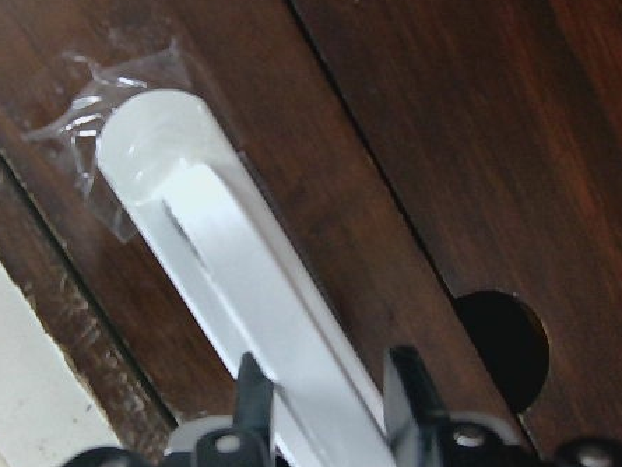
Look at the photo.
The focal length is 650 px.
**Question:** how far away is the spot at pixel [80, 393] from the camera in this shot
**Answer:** about 16.6cm

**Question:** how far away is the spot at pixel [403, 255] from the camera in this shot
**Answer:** about 17.5cm

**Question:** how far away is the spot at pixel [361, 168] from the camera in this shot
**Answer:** about 17.0cm

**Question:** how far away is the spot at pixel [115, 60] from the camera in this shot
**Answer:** about 15.4cm

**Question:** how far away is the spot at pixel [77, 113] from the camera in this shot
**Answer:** about 15.4cm

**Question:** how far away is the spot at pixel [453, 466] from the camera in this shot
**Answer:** about 10.0cm

